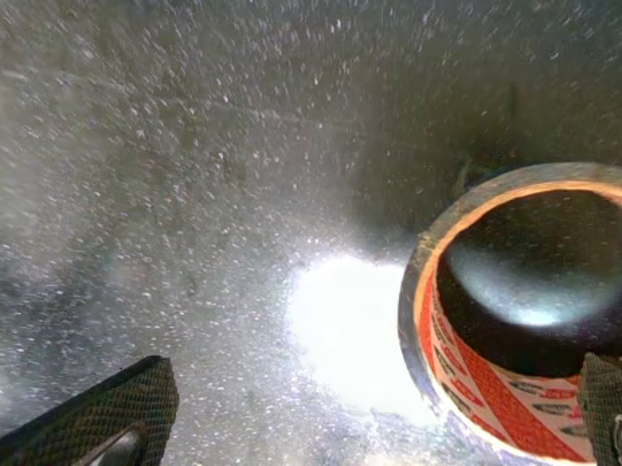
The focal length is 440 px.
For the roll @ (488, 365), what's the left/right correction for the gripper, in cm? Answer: I'd say 3.9 centimeters to the right.
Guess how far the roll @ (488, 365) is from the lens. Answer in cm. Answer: 16.1 centimeters.
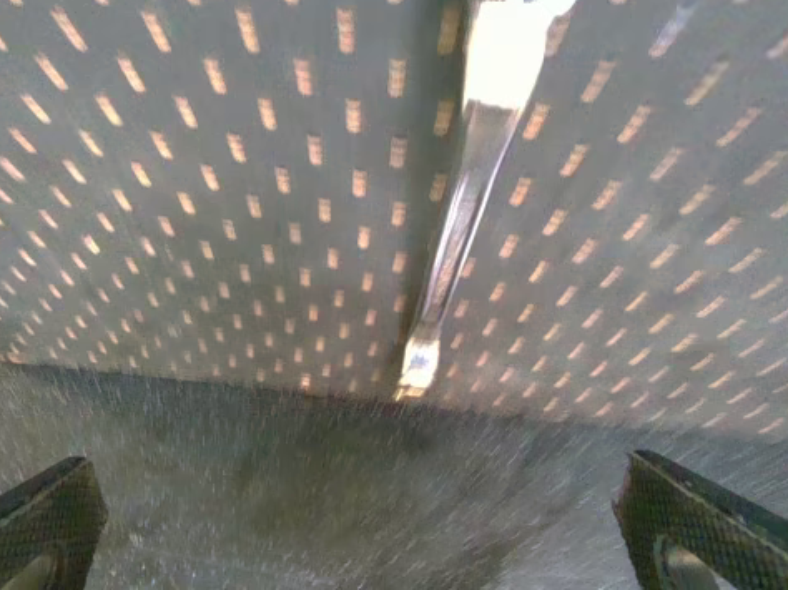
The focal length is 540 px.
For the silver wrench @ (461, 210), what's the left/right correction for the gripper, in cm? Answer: I'd say 3.1 centimeters to the right.
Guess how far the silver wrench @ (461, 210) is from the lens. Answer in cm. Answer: 18.0 centimeters.
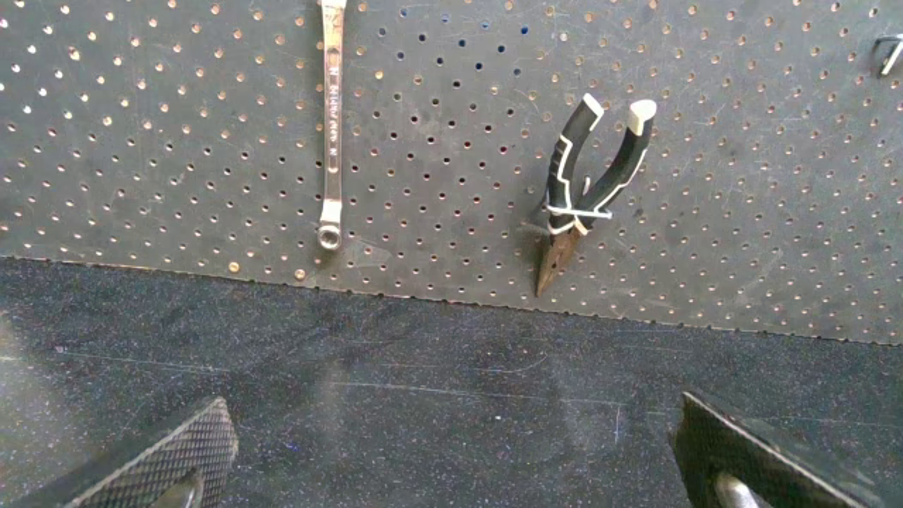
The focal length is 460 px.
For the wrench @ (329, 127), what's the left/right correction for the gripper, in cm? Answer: I'd say 9.3 centimeters to the left.
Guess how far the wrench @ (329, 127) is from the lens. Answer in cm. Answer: 31.1 centimeters.
